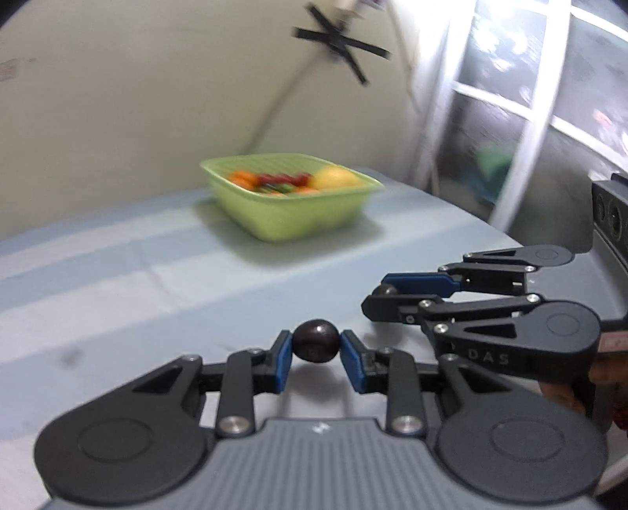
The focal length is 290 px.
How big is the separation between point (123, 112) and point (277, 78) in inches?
9.07

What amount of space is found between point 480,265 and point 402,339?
7.6cm

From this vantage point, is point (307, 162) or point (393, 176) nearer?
point (307, 162)

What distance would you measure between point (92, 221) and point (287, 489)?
36.4cm

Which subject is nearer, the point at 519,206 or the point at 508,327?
the point at 508,327

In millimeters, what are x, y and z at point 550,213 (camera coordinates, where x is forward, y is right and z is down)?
(424, 443, -105)

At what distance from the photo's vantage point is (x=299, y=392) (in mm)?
151

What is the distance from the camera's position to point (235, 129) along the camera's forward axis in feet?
1.248

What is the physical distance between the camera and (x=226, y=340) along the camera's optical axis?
0.172m

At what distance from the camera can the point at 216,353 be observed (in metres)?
0.161

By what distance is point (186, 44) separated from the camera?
258mm

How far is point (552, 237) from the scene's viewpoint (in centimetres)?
43.4

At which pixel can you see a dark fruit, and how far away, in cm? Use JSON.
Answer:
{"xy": [317, 341], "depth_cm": 13.7}

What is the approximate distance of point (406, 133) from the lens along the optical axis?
0.607m

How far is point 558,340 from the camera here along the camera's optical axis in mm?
87

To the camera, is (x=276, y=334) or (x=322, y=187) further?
(x=322, y=187)

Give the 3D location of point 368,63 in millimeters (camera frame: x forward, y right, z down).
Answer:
(451, 92, -390)

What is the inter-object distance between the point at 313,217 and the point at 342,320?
0.372 feet
